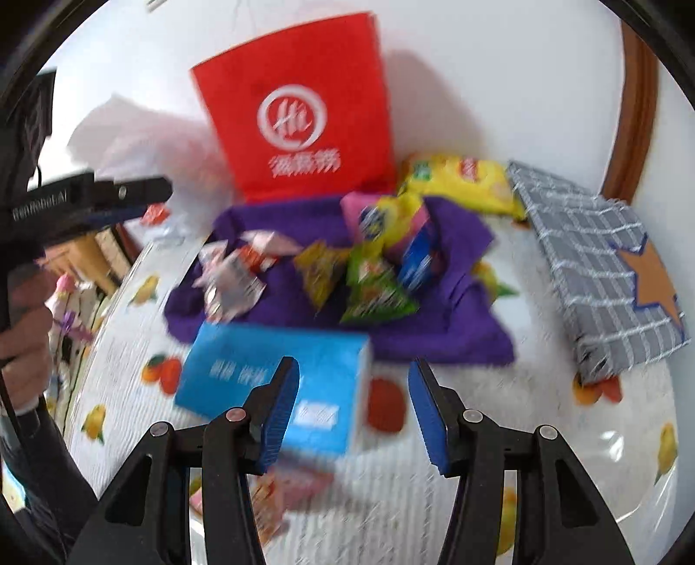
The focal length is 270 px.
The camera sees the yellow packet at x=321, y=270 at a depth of 249 millimeters.
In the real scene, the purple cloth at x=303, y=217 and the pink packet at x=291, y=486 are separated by 325 millimeters, point to point.
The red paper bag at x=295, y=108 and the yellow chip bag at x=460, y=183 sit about 234 millimeters from each other.
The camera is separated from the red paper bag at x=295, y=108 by 249 millimeters.
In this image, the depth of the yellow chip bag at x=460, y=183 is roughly 323 millimeters.
